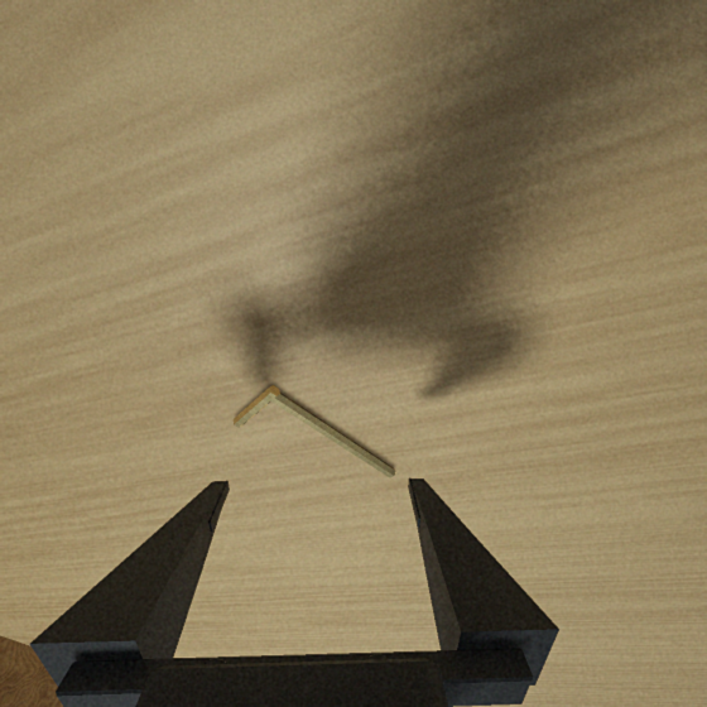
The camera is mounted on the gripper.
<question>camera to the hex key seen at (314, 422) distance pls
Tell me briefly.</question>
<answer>I'd say 16.4 cm.</answer>
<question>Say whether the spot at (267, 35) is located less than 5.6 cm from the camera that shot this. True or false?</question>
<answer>false</answer>
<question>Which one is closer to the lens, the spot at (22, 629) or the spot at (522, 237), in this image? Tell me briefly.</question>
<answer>The spot at (522, 237) is nearer.</answer>
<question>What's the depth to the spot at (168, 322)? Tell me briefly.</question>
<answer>Roughly 13.9 cm from the viewpoint.</answer>
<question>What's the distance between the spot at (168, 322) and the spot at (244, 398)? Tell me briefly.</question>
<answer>It's about 4.9 cm.</answer>
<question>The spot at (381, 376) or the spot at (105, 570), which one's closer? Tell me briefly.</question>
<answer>Should be the spot at (381, 376).</answer>
